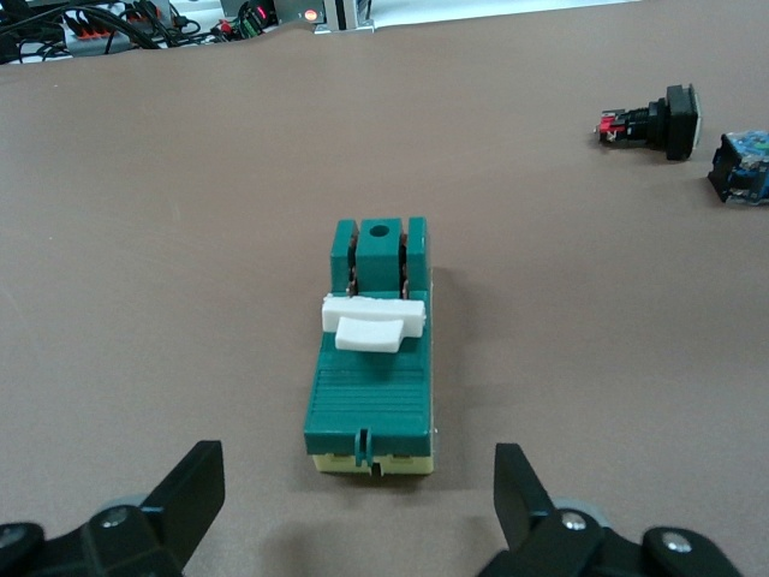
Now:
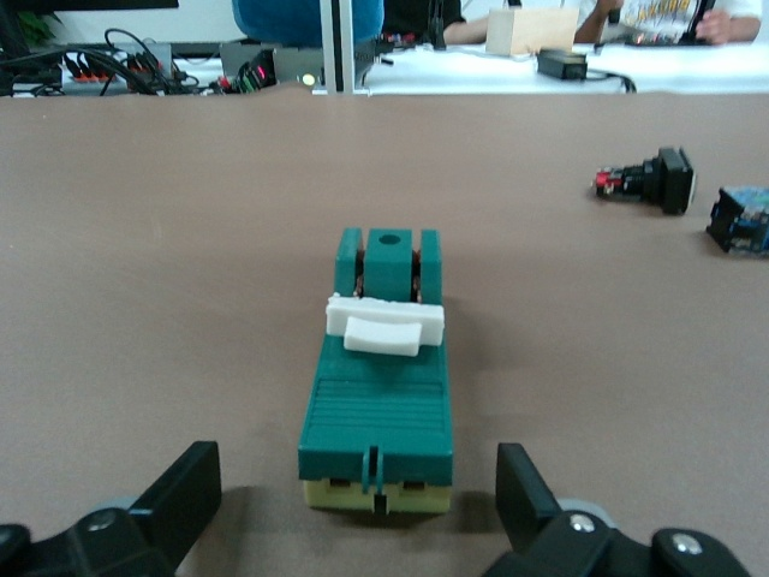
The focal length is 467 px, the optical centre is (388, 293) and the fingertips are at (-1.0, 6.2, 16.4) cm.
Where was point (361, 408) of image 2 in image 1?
[354, 395]
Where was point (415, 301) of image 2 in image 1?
[401, 293]
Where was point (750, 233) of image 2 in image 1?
[748, 183]
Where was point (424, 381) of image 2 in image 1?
[408, 368]
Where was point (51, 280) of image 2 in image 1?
[89, 271]
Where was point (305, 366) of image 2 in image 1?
[314, 345]
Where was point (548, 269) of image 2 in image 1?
[542, 231]
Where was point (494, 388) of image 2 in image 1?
[480, 359]
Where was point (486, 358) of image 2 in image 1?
[474, 330]
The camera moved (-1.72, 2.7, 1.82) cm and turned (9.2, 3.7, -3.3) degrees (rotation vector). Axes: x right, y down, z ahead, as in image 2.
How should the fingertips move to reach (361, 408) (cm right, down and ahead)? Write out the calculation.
In image 1: (354, 395)
Lens distortion: small
Without the rotation = (354, 395) rotated by (-9.2, -3.7, 3.3) degrees = (313, 475)
Parallax in y = 475 − 408 = 67 px
Pixels from centre = 475 − 293 = 182 px
Depth = (focal length × move down − pixels from centre × move ahead) / parallax = (467 × 2.7 − 182 × 1.82) / 67 = (1260.9 − 331.24) / 67 = 929.66 / 67 = 13.9 cm
Right of the camera = (x − centre x) × depth / focal length = (361 − 388) × 13.9 / 467 = -0.8 cm
Down from the camera = (y − centre y) × depth / focal length = (408 − 293) × 13.9 / 467 = 3.4 cm
Offset = (right, down, depth) − fingertips = (-0.8, 3.4, 13.9) − (-1.0, 6.2, 16.4) = (0.2, -2.8, -2.5) cm
If I closed now, would that point be between the fingertips? no
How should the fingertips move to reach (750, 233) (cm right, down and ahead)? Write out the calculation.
In image 1: (748, 183)
Lens distortion: small
Without the rotation = (748, 183) rotated by (-9.2, -3.7, 3.3) degrees = (699, 282)
Parallax in x = 699 − 750 = -51 px
Pixels from centre = 699 − 388 = 311 px
Depth = (focal length × move right − pixels from centre × move ahead) / parallax = (467 × (-1.72) − 311 × 1.82) / (-51) = (-803.24 − 566.02) / (-51) = -1369.26 / (-51) = 26.8 cm
Right of the camera ≈ 21.0 cm
Down from the camera ≈ -3.5 cm
Offset = (right, down, depth) − fingertips = (21.0, -3.5, 26.8) − (-1.0, 6.2, 16.4) = (22.0, -9.7, 10.4) cm
If I closed now, would that point be between the fingertips? no
